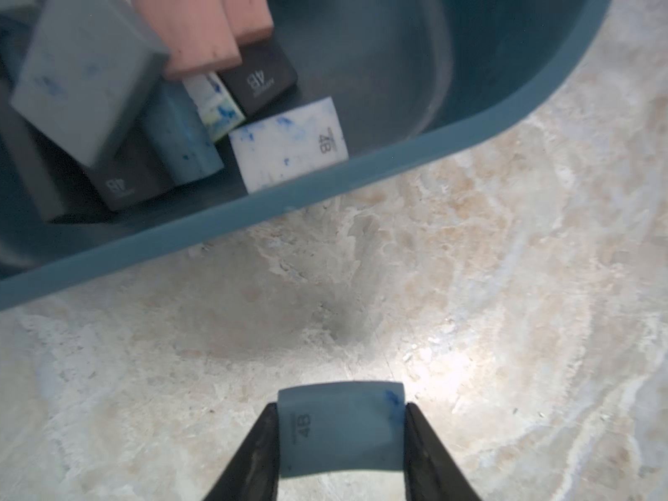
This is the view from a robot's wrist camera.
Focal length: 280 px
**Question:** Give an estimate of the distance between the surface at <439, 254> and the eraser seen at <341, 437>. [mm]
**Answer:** It comes to 82 mm.

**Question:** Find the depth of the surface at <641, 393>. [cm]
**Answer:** Roughly 13.4 cm.

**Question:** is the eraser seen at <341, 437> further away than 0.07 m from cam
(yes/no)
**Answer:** yes

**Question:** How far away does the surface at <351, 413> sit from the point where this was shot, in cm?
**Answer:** I'd say 8.9 cm.

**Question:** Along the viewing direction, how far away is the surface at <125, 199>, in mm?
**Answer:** Estimated at 110 mm.

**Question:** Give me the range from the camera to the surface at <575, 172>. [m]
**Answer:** Estimated at 0.128 m.

